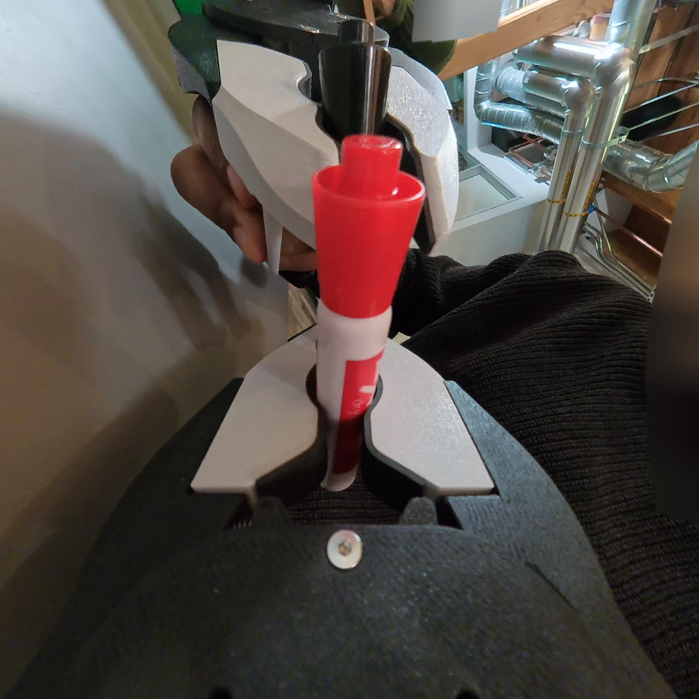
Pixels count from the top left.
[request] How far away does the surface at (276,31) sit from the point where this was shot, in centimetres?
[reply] Approximately 10.4 cm
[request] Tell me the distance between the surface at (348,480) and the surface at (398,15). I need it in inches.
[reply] Approximately 64.1 in
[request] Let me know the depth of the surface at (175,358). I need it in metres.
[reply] Approximately 0.127 m
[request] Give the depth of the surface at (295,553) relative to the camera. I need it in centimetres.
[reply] Approximately 4.9 cm
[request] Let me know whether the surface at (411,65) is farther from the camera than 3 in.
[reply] Yes
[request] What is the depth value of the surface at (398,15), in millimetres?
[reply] Approximately 1088 mm
